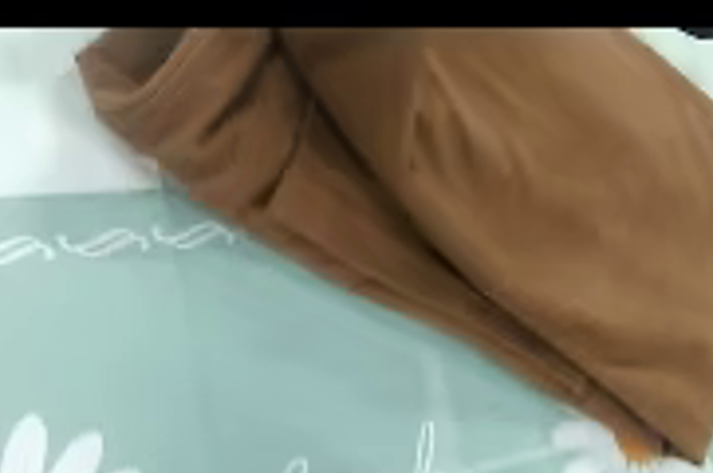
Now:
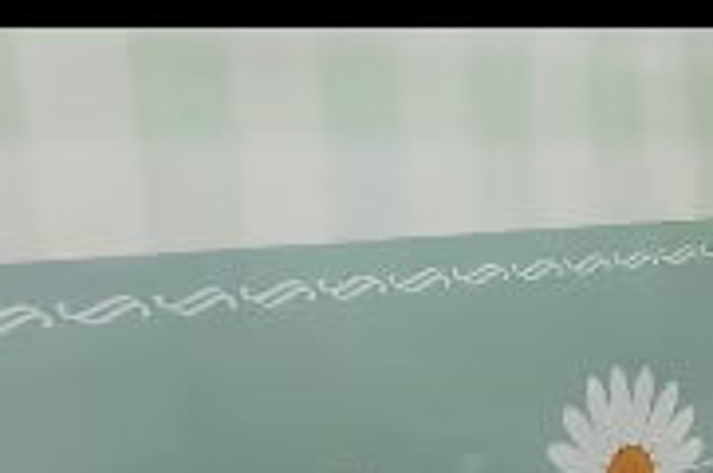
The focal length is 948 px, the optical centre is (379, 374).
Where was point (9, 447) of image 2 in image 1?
[16, 375]
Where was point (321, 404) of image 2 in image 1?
[323, 340]
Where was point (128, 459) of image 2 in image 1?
[133, 389]
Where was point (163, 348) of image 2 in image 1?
[165, 282]
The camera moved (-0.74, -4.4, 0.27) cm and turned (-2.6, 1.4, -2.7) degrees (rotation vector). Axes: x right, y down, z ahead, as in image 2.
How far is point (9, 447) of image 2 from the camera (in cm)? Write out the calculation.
Match in image 1: (16, 375)
Lens distortion: small
Without the rotation = (16, 375) rotated by (2.6, -1.4, 2.7) degrees = (-10, 314)
Shift in y = 314 - 447 = -133 px
Pixels from centre = 314 - 374 = -60 px
Depth = (focal length · move down - pixels from centre · move ahead) / shift = (948 · (-4.4) - (-60) · 0.27) / (-133) = (-4171.2 - (-16.2)) / (-133) = -4155 / (-133) = 31.2 cm
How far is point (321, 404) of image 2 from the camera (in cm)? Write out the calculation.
Match in image 1: (323, 340)
Lens distortion: small
Without the rotation = (323, 340) rotated by (2.6, -1.4, 2.7) degrees = (302, 294)
Shift in y = 294 - 404 = -110 px
Pixels from centre = 294 - 374 = -80 px
Depth = (focal length · move down - pixels from centre · move ahead) / shift = (948 · (-4.4) - (-80) · 0.27) / (-110) = (-4171.2 - (-21.6)) / (-110) = -4149.6 / (-110) = 37.7 cm
